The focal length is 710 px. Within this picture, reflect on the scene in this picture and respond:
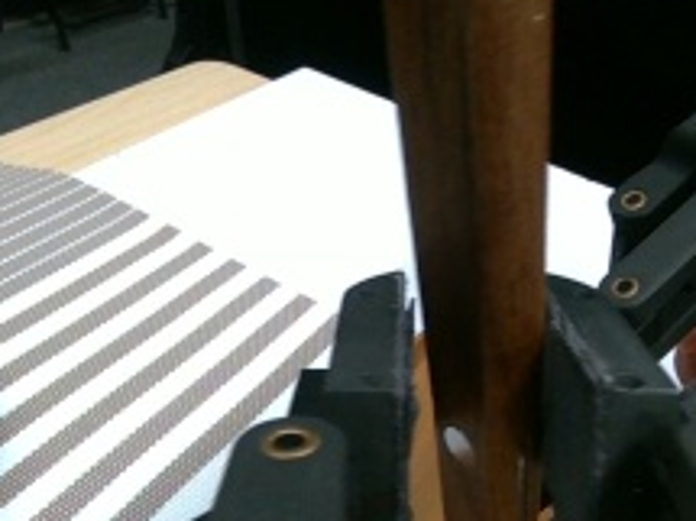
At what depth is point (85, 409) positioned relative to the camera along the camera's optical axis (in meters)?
0.297

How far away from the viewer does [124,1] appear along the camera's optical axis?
2.530 metres

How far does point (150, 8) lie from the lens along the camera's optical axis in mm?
2548

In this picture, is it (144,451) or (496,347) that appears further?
(144,451)

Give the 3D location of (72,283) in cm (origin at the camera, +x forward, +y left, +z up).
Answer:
(35.9, 13.5, -1.2)

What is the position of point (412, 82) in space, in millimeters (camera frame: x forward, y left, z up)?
(73, -7, 18)

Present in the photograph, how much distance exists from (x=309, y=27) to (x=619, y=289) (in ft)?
3.999

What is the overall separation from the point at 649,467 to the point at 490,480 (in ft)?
0.081

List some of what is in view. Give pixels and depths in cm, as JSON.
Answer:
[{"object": "brown wooden handle", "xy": [474, 144], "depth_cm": 7.1}]

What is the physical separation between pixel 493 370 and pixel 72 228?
35.1 cm

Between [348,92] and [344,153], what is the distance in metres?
0.096

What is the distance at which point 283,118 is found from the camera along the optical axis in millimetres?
519

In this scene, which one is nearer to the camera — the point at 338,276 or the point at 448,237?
the point at 448,237

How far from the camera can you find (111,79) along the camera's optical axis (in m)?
2.083

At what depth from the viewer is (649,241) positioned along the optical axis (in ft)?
0.473

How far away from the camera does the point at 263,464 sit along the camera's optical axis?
66 mm

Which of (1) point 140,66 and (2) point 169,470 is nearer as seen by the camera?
(2) point 169,470

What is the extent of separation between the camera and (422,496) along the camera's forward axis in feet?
0.896
